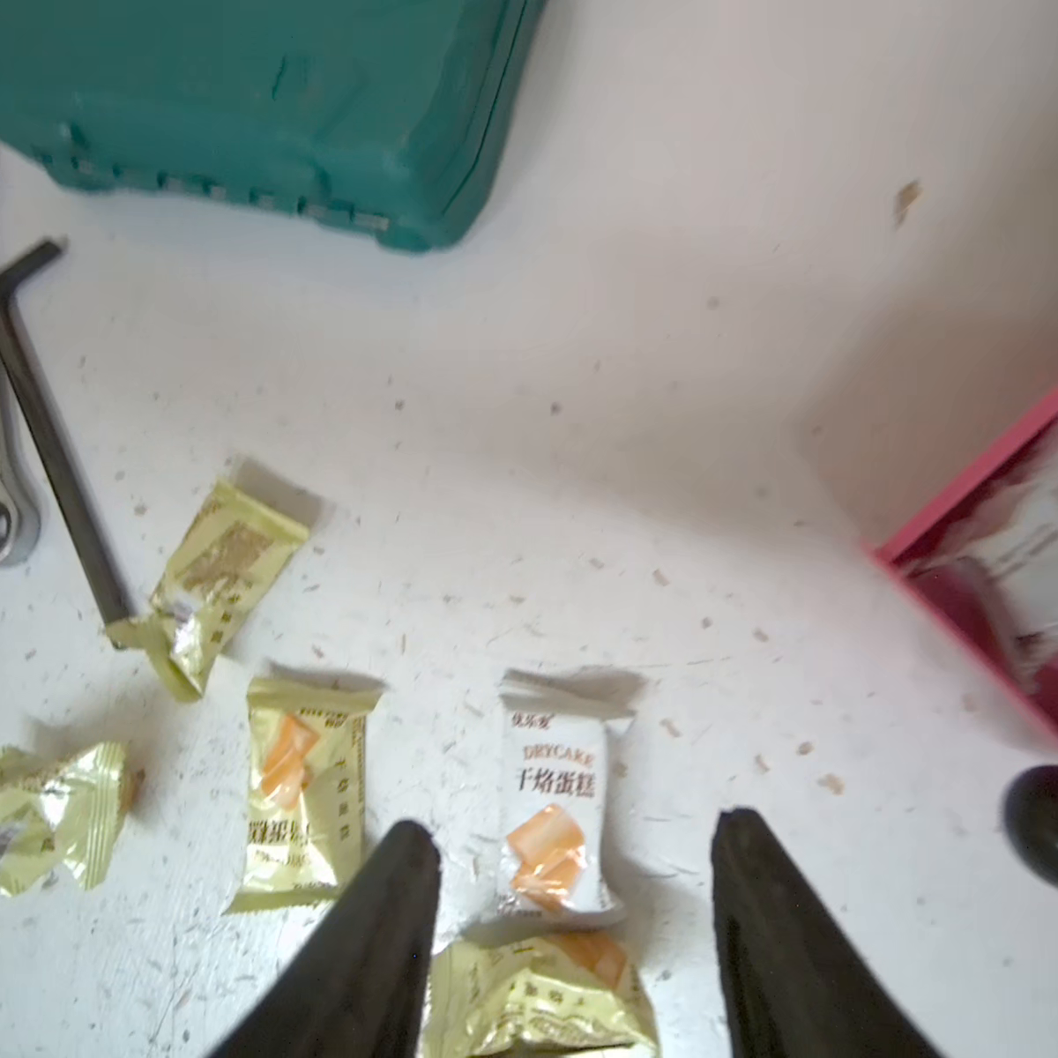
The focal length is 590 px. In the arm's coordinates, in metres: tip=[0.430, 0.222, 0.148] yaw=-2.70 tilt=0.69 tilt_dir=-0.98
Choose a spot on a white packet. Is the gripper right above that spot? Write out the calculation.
White packet: pixel (553, 787)
Where the gripper would land: (605, 749)
Offset right in the image: about -0.020 m
Offset up in the image: about -0.014 m
Image right, in the arm's axes = (cos(yaw), sin(yaw)) = (cos(-2.70), sin(-2.70)) = (-0.904, -0.427)
Image up, in the arm's axes = (-sin(yaw), cos(yaw)) = (0.427, -0.904)
Move = offset right * image right + offset up * image up = -0.020 * (-0.904, -0.427) + (-0.014) * (0.427, -0.904) = (0.012, 0.021) m
Goal = tip + move = (0.430, 0.222) + (0.012, 0.021) = (0.442, 0.243) m
Length of the move = sqrt(0.012^2 + 0.021^2) = 0.024 m
Lined up (within 0.02 m)? 0.024 >= 0.02, so no
